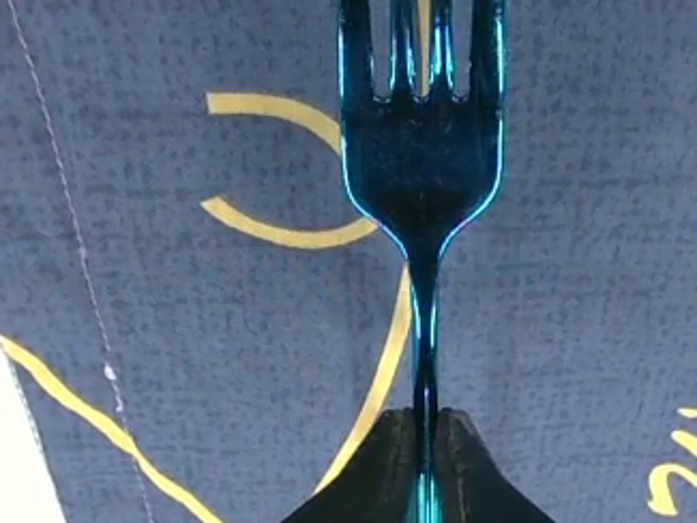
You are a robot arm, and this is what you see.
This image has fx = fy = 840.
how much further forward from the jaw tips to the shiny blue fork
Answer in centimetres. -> 1.6 centimetres
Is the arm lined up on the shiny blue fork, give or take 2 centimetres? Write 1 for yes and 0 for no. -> 0
